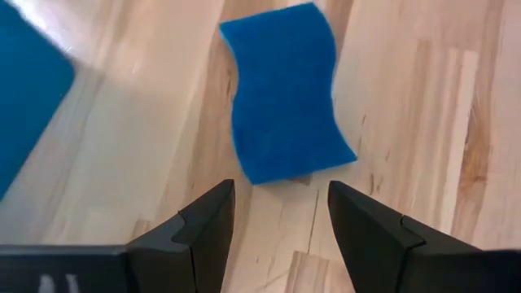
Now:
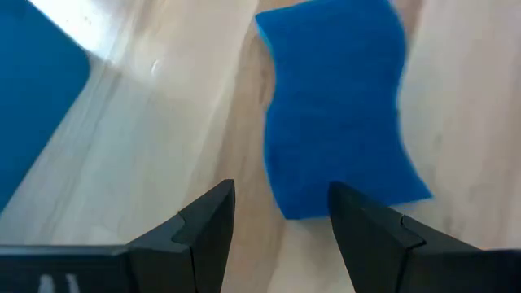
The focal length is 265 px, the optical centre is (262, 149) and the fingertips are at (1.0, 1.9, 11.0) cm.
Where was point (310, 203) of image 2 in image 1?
[270, 169]
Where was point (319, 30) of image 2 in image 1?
[271, 36]
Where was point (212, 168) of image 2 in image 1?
[191, 149]
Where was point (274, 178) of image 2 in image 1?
[242, 153]
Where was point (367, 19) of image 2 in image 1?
[307, 27]
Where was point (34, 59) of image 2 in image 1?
[29, 66]
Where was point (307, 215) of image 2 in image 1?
[268, 180]
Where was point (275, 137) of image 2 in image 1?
[241, 121]
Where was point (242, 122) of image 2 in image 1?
[213, 111]
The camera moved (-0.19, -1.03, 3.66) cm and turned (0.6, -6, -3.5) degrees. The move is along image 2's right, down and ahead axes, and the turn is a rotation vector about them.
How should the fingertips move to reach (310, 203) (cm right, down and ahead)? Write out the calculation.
In image 1: (270, 169)
Lens distortion: small
Without the rotation = (270, 169) rotated by (-0.6, 6, 3.5) degrees = (297, 173)
Parallax in y = 173 - 203 = -30 px
Pixels from centre = 173 - 149 = 24 px
Depth = (focal length * move down - pixels from centre * move ahead) / parallax = (265 * (-1.03) - 24 * 3.66) / (-30) = (-272.95 - 87.84) / (-30) = -360.79 / (-30) = 12.0 cm
Right of the camera = (x - centre x) * depth / focal length = (310 - 262) * 12.0 / 265 = 2.2 cm
Down from the camera = (y - centre y) * depth / focal length = (203 - 149) * 12.0 / 265 = 2.4 cm
Offset = (right, down, depth) - fingertips = (2.2, 2.4, 12.0) - (1.0, 1.9, 11.0) = (1.2, 0.5, 1.0) cm
Between the fingers? maybe
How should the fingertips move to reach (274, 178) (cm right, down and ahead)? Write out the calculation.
In image 1: (242, 153)
Lens distortion: small
Without the rotation = (242, 153) rotated by (-0.6, 6, 3.5) degrees = (269, 155)
Parallax in y = 155 - 178 = -23 px
Pixels from centre = 155 - 149 = 6 px
Depth = (focal length * move down - pixels from centre * move ahead) / parallax = (265 * (-1.03) - 6 * 3.66) / (-23) = (-272.95 - 21.96) / (-23) = -294.91 / (-23) = 12.8 cm
Right of the camera = (x - centre x) * depth / focal length = (274 - 262) * 12.8 / 265 = 0.6 cm
Down from the camera = (y - centre y) * depth / focal length = (178 - 149) * 12.8 / 265 = 1.4 cm
Offset = (right, down, depth) - fingertips = (0.6, 1.4, 12.8) - (1.0, 1.9, 11.0) = (-0.4, -0.5, 1.8) cm
Between the fingers? no
